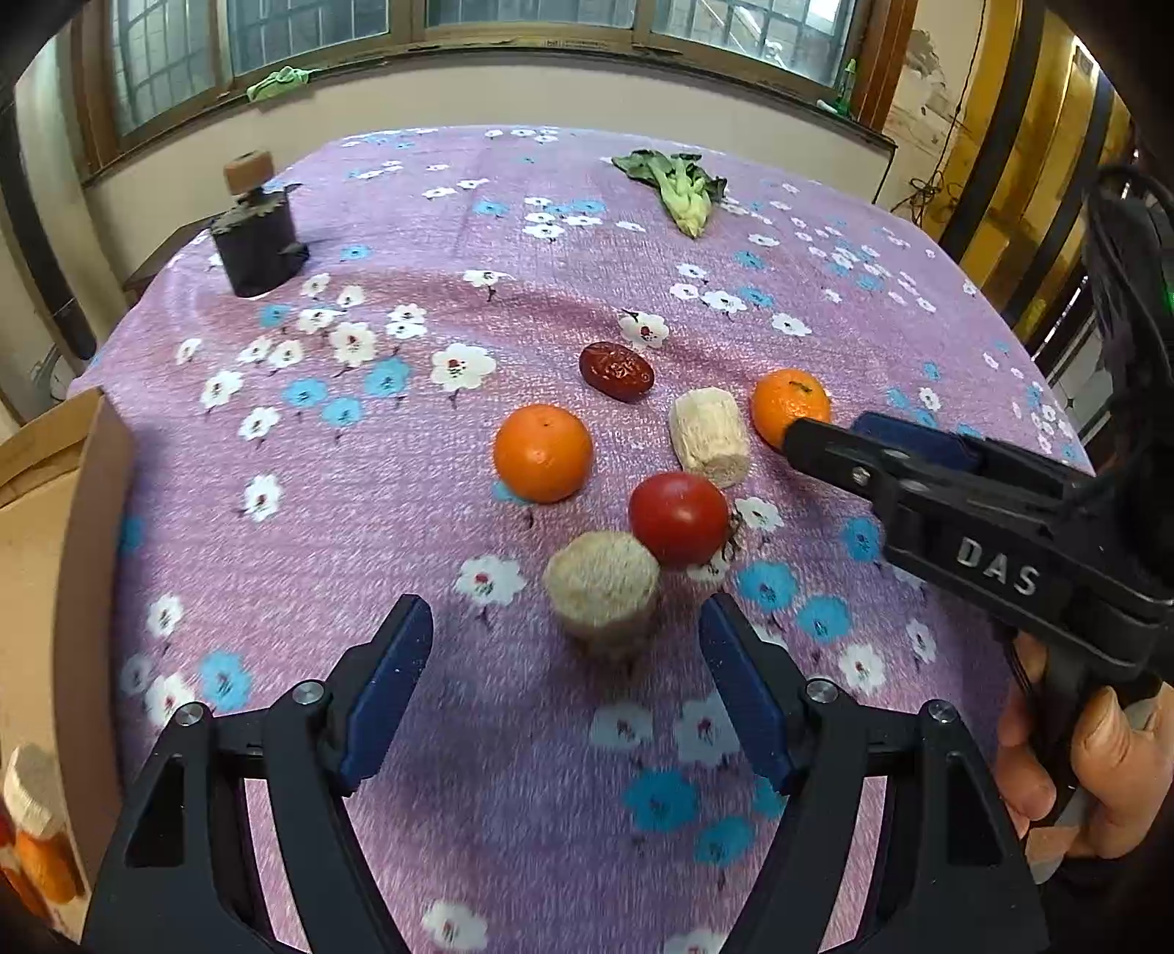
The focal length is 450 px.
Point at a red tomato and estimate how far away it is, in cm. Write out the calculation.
Pixel: (679, 518)
Endpoints: (645, 478), (715, 554)
Size in the image = √((715 − 645)² + (554 − 478)²) = 103 px
True size ≈ 3.2 cm
Distance = focal length × true size ÷ size in the image = 450 × 3.2 ÷ 103 = 14.0 cm
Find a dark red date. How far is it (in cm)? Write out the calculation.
Pixel: (617, 369)
Endpoints: (581, 351), (650, 389)
Size in the image = √((650 − 581)² + (389 − 351)²) = 79 px
True size ≈ 3.2 cm
Distance = focal length × true size ÷ size in the image = 450 × 3.2 ÷ 79 = 18.2 cm
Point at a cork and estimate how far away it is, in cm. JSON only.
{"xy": [249, 172], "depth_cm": 17.3}
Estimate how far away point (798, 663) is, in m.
0.13
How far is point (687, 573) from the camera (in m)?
0.15
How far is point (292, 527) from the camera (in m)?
0.14
